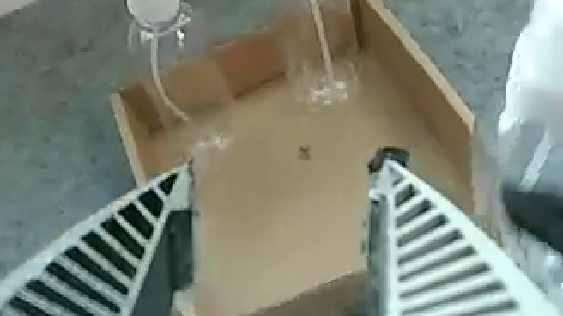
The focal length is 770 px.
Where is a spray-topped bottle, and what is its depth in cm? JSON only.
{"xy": [177, 71], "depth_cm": 37.5}
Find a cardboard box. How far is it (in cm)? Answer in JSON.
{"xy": [280, 270], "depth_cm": 36.5}
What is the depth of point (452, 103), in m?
0.360
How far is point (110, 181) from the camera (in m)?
0.425
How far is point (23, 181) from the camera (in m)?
0.442
